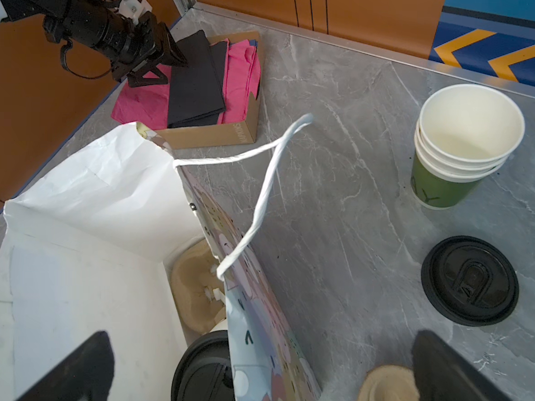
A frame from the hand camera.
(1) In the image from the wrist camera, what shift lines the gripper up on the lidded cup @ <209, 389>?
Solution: Left 1.7 in, then down 6.1 in
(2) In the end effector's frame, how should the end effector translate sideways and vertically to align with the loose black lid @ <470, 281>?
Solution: Right 8.7 in, then down 6.1 in
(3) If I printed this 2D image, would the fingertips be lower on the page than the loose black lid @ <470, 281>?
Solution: Yes
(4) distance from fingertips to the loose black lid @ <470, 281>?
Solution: ~12.9 in
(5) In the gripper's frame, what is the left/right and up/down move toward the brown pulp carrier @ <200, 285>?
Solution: Left 3.4 in, then down 8.9 in
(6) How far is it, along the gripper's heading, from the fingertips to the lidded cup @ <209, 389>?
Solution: ~3.1 in
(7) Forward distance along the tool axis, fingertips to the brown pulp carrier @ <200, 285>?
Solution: ~9.7 in
